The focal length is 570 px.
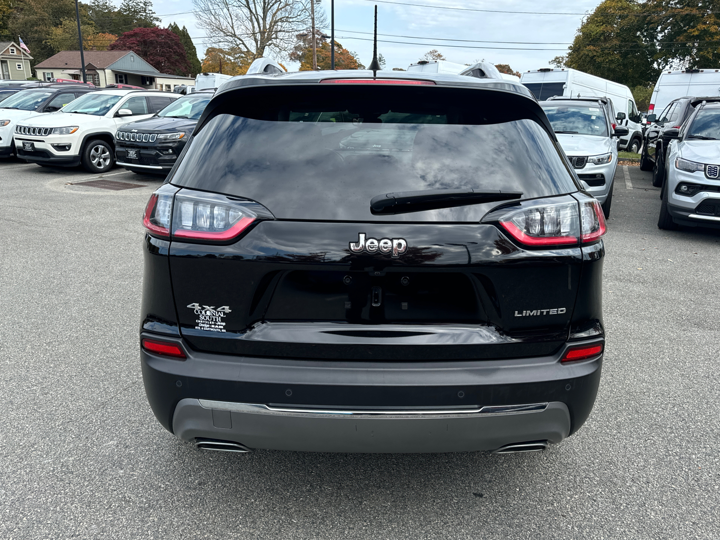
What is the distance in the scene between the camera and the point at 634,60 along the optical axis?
166ft

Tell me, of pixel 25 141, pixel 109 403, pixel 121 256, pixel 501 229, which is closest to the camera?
pixel 501 229

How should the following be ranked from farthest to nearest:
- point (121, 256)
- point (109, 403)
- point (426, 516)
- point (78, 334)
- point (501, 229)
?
point (121, 256)
point (78, 334)
point (109, 403)
point (426, 516)
point (501, 229)

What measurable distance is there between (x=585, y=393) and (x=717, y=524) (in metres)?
0.86

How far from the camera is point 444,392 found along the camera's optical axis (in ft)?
6.59

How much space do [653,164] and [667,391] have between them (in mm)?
13795

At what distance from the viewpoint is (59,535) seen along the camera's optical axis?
7.38ft

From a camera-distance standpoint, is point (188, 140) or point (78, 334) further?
point (78, 334)

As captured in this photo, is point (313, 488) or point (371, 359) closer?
point (371, 359)

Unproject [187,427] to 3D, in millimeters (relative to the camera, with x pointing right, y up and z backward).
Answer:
(-641, -585, -2134)

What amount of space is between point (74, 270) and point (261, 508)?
429 centimetres

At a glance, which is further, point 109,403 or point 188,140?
point 109,403

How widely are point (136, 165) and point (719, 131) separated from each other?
10606 millimetres

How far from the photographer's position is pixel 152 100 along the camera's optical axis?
1407cm

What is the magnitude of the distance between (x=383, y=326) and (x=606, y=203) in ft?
25.1

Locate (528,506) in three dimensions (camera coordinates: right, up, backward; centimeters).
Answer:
(73, -102, -247)

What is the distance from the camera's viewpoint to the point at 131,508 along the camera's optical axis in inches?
94.9

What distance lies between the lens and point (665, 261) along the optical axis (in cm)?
652

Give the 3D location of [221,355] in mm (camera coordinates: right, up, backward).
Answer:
(-502, -310, -2084)

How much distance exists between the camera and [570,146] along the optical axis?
8.79 m

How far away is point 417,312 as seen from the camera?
6.73 feet

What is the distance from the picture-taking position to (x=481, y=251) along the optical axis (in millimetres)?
1986

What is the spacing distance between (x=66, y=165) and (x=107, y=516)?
38.8 feet
